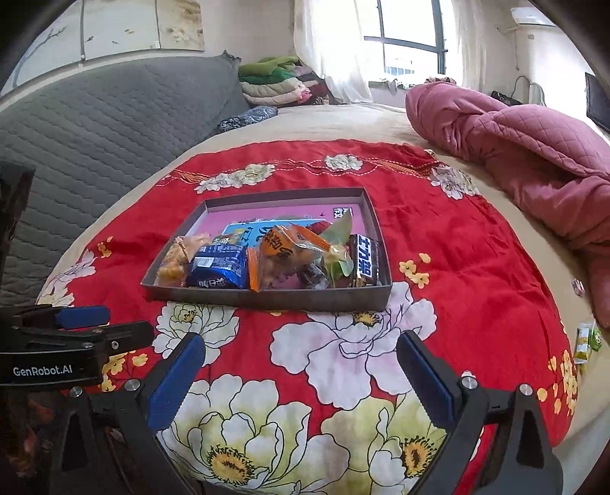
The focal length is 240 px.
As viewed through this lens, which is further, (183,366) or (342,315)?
(342,315)

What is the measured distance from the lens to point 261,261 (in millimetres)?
233

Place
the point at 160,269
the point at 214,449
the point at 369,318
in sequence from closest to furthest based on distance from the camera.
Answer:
the point at 214,449
the point at 369,318
the point at 160,269

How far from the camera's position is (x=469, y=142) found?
0.514 m

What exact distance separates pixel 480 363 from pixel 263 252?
0.244 meters

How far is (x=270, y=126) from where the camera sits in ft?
3.258

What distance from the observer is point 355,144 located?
23.84 inches

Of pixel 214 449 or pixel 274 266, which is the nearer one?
pixel 214 449

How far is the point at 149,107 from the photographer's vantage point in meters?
0.666

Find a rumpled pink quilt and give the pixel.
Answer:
[514,140]

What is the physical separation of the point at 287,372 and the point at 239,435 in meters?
0.071

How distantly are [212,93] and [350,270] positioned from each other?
58.83 inches

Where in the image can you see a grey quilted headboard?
[95,122]

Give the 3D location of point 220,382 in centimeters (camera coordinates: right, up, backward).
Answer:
(-7.6, -10.7, -18.7)

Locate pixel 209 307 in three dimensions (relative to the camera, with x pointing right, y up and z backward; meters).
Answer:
(-0.106, -0.047, -0.249)

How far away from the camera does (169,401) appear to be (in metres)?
0.068

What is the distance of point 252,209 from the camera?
41.1 cm

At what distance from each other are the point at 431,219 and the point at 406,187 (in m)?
0.105

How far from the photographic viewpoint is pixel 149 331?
5.04 inches

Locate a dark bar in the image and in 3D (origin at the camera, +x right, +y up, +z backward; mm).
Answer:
[365,262], at (67, 4, -240)
